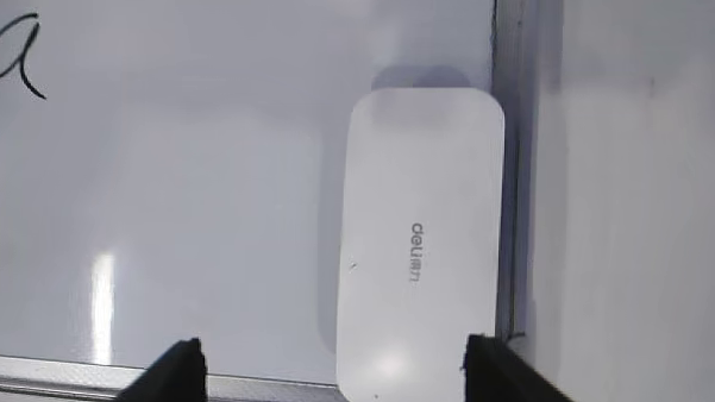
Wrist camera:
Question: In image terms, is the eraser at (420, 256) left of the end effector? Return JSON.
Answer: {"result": false}

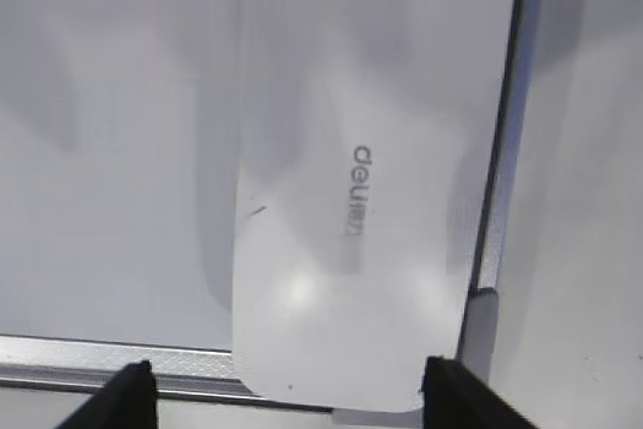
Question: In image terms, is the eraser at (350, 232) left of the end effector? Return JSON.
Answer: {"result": false}

